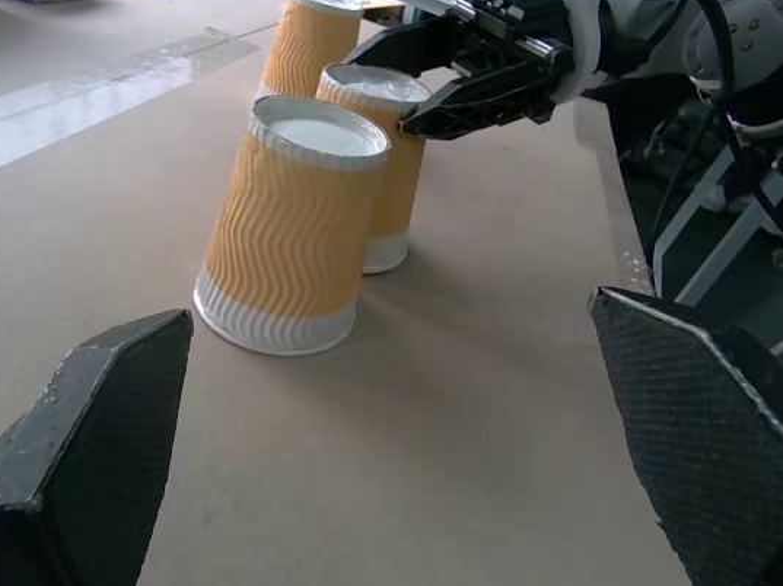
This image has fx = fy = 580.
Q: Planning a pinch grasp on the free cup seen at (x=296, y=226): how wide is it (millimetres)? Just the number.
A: 57
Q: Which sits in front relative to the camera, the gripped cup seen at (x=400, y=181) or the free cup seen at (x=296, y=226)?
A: free cup
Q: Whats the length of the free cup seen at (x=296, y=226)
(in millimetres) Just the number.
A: 101
